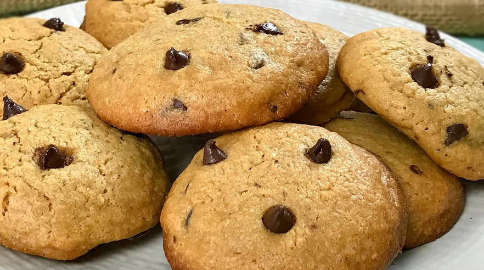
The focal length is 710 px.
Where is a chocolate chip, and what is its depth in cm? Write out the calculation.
Pixel: (265, 28)
Opposite edges: (247, 27), (283, 33)
Span in the image = sqrt((283 - 247)^2 + (33 - 27)^2) = 36 px
True span: about 1.0 cm
Distance from the camera = focal length * true span / span in the image = 710 * 1.0 / 36 = 19.7 cm
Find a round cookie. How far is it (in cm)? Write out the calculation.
Pixel: (208, 71)
Opposite edges: (88, 93), (327, 53)
Span in the image = sqrt((327 - 88)^2 + (93 - 53)^2) = 242 px
True span: about 6.3 cm
Distance from the camera = focal length * true span / span in the image = 710 * 6.3 / 242 = 18.5 cm
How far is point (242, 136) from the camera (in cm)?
18.2
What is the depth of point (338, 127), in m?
0.20
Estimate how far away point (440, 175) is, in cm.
18.8
